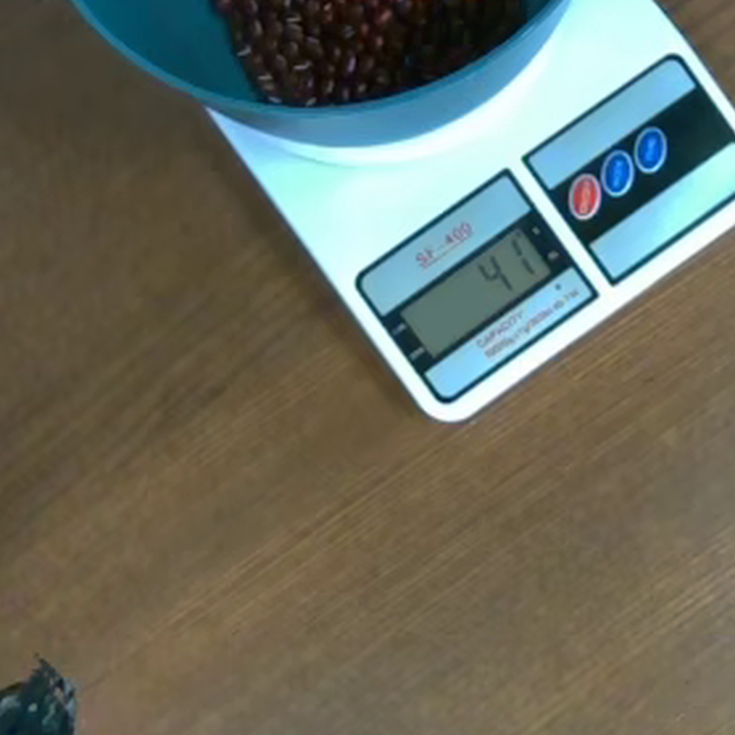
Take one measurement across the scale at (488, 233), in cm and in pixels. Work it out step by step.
Actual size ≈ 15.3 cm
Opposite edges: (327, 275), (675, 28)
Size in the image = √((675 - 327)² + (275 - 28)²) = 427 px
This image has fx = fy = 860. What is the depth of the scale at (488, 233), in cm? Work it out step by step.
Depth = focal length · actual size / size in the image = 860 · 15.3 / 427 = 30.8 cm
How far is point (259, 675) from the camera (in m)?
0.311
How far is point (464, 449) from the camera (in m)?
0.316
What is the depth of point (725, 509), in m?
0.311
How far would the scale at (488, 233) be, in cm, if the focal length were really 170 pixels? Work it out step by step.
Depth = focal length · actual size / size in the image = 170 · 15.3 / 427 = 6.1 cm
